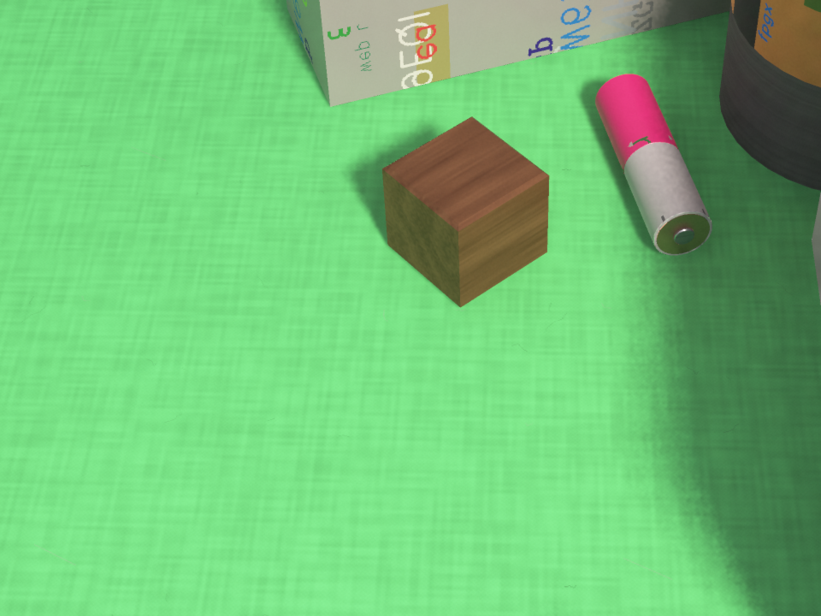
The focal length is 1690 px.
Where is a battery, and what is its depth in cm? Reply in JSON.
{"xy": [652, 165], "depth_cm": 51.3}
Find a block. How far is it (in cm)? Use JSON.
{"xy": [466, 210], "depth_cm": 47.9}
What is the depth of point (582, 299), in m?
0.50
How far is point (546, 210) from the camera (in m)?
0.50
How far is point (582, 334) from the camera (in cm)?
49.2
